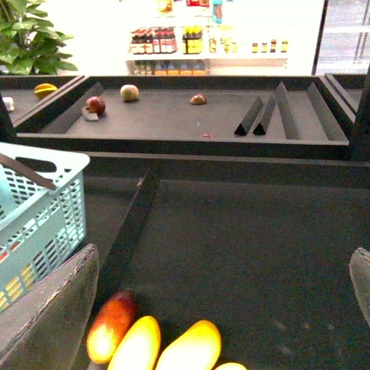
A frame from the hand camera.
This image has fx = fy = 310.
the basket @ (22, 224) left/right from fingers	left: 26.1 cm
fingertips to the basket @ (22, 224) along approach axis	27.6 cm
